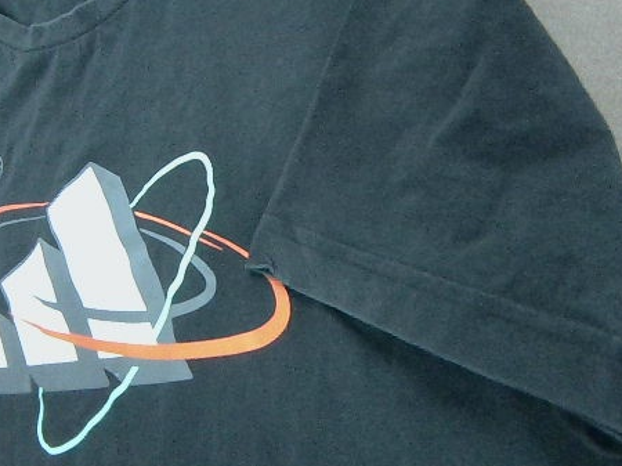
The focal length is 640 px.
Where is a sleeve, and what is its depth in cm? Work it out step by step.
Position in the image: (454, 205)
Edge pixels: (309, 295), (619, 159)
Apparent size = sqrt((619 - 309)^2 + (295 - 159)^2) = 339 px
Physical size: about 12.5 cm
Depth = focal length * physical size / apparent size = 640 * 12.5 / 339 = 23.6 cm
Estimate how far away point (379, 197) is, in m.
0.250
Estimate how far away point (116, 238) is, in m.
0.324
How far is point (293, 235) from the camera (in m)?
0.268
